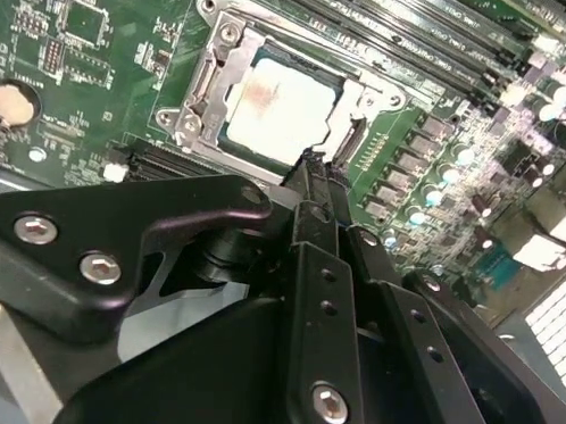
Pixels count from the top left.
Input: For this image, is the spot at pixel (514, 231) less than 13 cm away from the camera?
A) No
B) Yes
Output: A
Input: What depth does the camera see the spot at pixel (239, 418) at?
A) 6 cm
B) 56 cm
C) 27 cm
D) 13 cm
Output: A
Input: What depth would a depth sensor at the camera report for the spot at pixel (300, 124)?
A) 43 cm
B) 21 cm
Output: B
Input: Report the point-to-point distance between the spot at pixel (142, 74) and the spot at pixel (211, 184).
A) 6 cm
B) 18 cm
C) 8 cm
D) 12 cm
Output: D
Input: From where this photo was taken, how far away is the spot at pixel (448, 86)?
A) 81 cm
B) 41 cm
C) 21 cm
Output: C
